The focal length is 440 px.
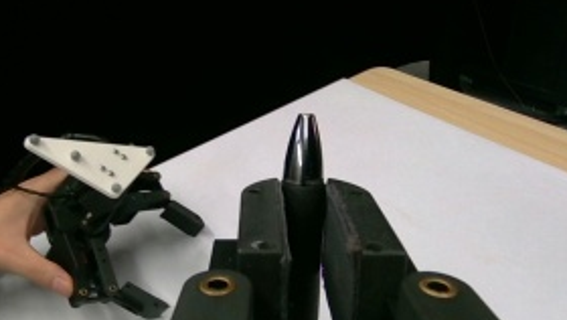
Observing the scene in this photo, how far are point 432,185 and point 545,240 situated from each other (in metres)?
0.106

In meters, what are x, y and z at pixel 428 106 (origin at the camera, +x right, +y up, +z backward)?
(0.187, 0.069, -0.588)

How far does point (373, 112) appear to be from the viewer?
563 mm

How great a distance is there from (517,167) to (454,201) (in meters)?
0.081

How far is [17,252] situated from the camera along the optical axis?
0.306 metres

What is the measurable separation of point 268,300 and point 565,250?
0.361 meters

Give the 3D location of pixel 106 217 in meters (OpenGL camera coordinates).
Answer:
(-0.143, -0.047, -0.345)

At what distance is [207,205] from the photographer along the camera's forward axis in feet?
1.494

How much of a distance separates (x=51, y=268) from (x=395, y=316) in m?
0.306

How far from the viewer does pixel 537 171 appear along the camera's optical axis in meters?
0.434

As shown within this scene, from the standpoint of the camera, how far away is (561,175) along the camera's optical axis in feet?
1.393

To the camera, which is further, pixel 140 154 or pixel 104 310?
pixel 104 310

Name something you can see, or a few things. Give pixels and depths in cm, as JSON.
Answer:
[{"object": "pen", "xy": [300, 213], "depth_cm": 10.4}]

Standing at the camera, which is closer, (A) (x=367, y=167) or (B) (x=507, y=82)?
(A) (x=367, y=167)

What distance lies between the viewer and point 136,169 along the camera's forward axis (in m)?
0.328

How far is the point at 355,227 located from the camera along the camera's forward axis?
3.24 inches

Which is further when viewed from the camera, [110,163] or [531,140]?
[531,140]

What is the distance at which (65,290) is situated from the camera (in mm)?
306
